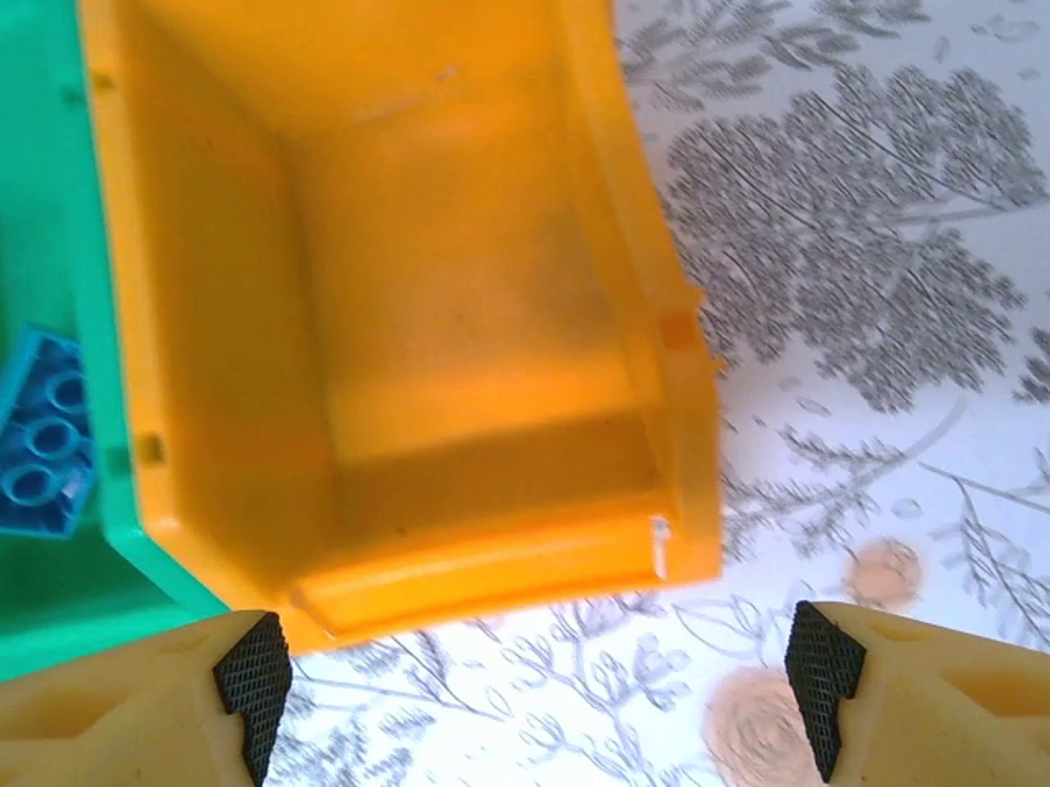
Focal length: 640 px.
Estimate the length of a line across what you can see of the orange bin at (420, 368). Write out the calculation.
True size ≈ 12.0 cm
Opposite edges: (120, 334), (677, 267)
Apparent size = √((677 - 120)² + (334 - 267)²) = 561 px
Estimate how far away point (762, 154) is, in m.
0.201
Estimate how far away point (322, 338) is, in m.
0.213
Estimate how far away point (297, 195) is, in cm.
22.0
